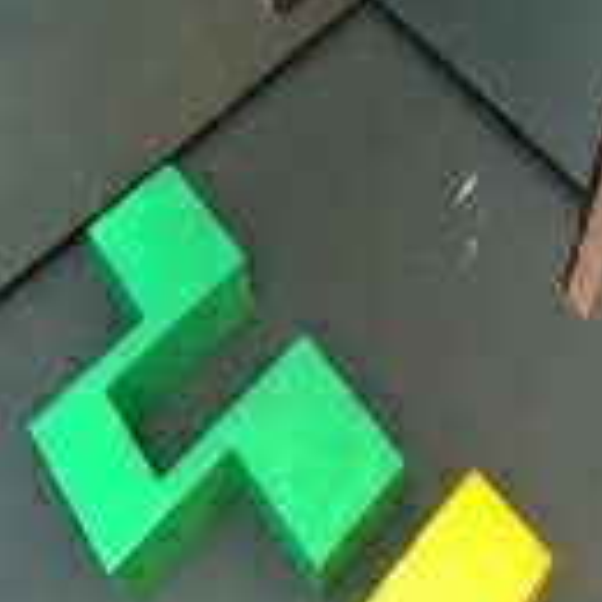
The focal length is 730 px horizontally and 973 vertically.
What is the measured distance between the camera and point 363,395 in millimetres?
325

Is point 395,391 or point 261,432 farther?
point 395,391

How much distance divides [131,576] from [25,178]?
158mm

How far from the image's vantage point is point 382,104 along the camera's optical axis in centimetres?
40.2

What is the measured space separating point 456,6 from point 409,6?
35 millimetres

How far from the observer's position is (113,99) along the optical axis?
1.231 feet

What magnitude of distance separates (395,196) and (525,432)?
11.5 cm

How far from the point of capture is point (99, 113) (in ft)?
1.222

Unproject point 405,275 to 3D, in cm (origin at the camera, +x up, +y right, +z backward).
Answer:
(0.9, 5.1, -35.0)

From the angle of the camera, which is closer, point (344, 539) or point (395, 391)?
point (344, 539)

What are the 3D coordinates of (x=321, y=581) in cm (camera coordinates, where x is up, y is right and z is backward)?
(-7.8, 0.8, -27.5)

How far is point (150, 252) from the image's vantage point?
332mm

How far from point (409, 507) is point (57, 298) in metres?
0.185

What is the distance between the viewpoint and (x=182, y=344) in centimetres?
32.6

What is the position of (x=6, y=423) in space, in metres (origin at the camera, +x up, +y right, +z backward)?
(-0.040, -0.128, -0.337)

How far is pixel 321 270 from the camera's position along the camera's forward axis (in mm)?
357

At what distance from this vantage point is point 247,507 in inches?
12.15

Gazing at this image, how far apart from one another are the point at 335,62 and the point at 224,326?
0.148 meters

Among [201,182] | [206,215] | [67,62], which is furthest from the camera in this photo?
[201,182]

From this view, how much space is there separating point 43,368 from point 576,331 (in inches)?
9.68

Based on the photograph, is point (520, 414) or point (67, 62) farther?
point (67, 62)

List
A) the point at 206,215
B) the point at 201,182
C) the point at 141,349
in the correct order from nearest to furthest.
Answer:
the point at 141,349 < the point at 206,215 < the point at 201,182

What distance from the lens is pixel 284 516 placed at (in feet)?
0.896
